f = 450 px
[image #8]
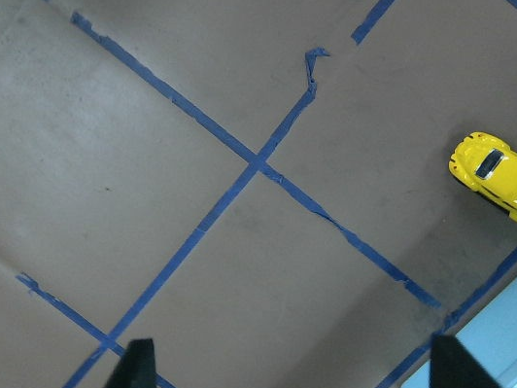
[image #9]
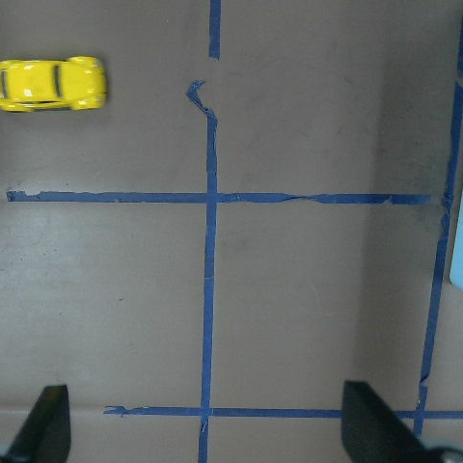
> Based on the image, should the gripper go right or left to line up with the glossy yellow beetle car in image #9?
Left
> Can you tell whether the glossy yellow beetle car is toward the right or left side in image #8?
Right
